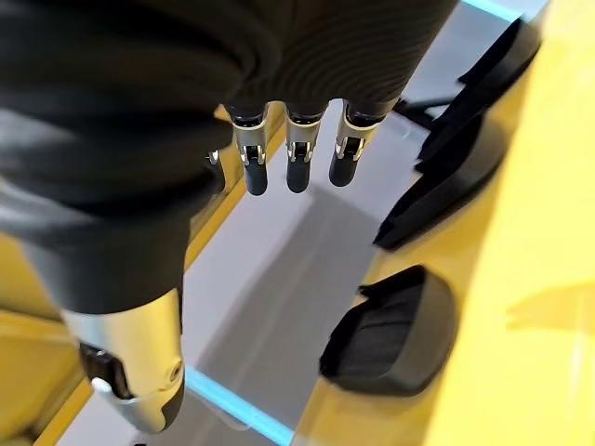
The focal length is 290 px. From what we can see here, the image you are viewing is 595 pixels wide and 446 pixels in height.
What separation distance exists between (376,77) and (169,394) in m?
0.105

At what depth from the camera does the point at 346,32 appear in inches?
2.50

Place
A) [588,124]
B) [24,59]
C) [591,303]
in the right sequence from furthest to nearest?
[588,124]
[591,303]
[24,59]

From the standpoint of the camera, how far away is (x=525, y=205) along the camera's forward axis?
26.5 cm

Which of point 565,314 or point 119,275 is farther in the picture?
point 565,314

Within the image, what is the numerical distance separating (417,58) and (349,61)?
20mm

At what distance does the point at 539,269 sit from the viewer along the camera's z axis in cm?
21.4

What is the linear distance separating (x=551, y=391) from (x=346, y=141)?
180 millimetres

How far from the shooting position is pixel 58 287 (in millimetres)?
61

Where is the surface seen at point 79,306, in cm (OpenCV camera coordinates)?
(-4.5, 1.5, 6.5)

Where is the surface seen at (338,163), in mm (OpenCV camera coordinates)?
(32, -43, 170)

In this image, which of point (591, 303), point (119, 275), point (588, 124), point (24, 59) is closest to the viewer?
point (24, 59)

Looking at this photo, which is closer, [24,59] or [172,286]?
[24,59]

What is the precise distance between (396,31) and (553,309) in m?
0.213

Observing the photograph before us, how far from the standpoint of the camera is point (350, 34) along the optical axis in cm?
6.4

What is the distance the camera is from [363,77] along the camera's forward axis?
7.8cm

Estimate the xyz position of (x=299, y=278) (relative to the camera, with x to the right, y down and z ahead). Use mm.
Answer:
(45, 113, 803)

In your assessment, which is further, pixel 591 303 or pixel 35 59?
pixel 591 303

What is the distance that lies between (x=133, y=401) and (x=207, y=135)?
0.235 feet

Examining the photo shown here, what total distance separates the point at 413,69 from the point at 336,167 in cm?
9.5

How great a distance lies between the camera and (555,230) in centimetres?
22.0

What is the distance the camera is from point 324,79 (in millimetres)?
77

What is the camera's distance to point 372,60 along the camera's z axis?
0.073 m
